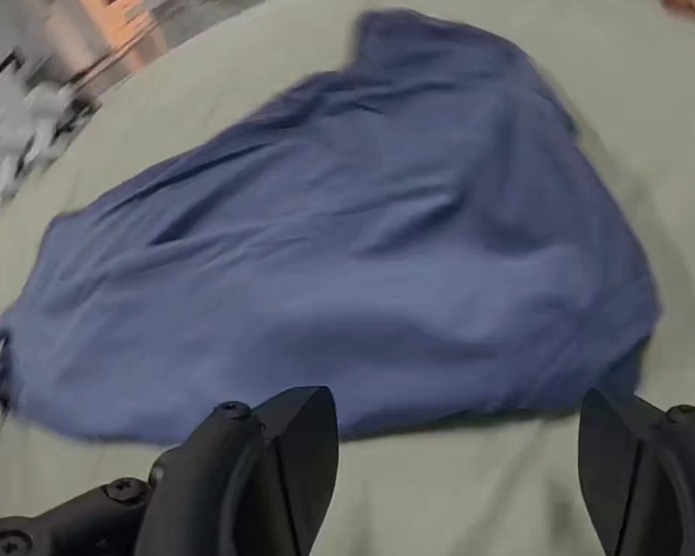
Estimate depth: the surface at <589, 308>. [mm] 167 mm.
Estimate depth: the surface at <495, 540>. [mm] 140 mm.
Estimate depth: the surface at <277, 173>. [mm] 336 mm.
